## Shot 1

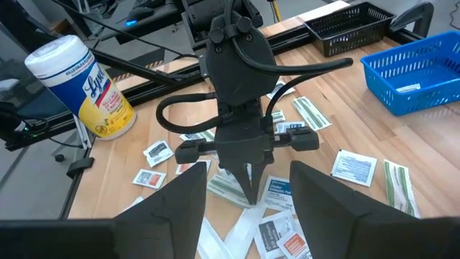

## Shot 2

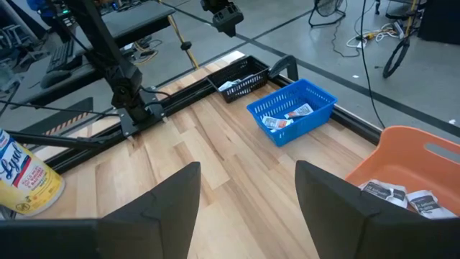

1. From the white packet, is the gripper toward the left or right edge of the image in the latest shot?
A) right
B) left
B
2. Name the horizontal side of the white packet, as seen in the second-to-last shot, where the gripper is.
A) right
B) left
A
